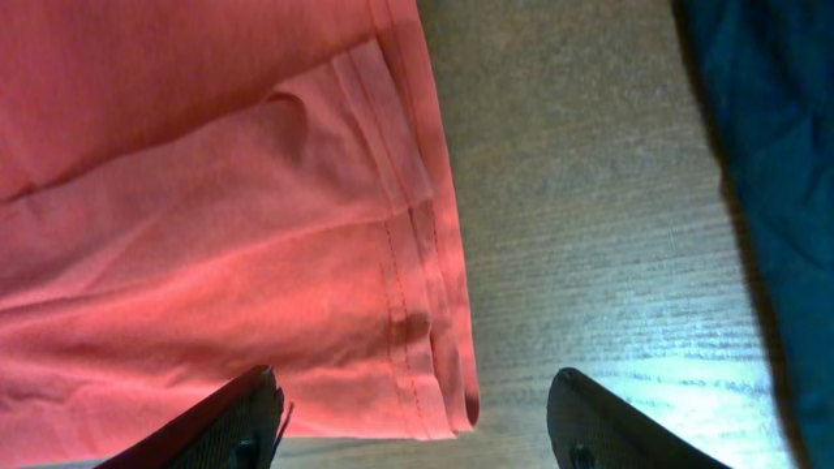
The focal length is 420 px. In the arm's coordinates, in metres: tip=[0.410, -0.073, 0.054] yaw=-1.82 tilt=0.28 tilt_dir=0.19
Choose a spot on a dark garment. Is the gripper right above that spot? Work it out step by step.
Dark garment: pixel (762, 41)
Going straight down, the gripper lands at: (432, 305)
Offset right in the image ≈ 0.091 m
Offset up in the image ≈ 0.083 m
Image right, in the arm's axes = (cos(yaw), sin(yaw)) = (cos(-1.82), sin(-1.82)) = (-0.247, -0.969)
Image up, in the arm's axes = (-sin(yaw), cos(yaw)) = (0.969, -0.247)
Move = offset right × image right + offset up × image up = 0.091 × (-0.247, -0.969) + 0.083 × (0.969, -0.247) = (0.058, -0.109) m
New position = tip + move = (0.410, -0.073) + (0.058, -0.109) = (0.468, -0.182) m
Distance to move = √(0.058² + (-0.109)²) = 0.123 m
Lined up (within 0.02 m)? 0.123 ≥ 0.02, so no
